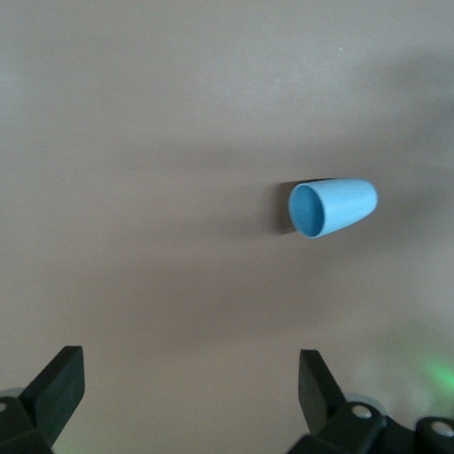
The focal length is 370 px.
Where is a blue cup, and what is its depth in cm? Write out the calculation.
Pixel: (323, 205)
Edges: (289, 213), (376, 200)
Apparent size = sqrt((376 - 289)**2 + (213 - 200)**2) = 88 px
True size ~ 12.3 cm
Depth = focal length * true size / apparent size = 370 * 12.3 / 88 = 51.7 cm
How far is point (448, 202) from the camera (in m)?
0.64
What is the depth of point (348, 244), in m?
0.59
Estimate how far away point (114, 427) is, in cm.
54.8
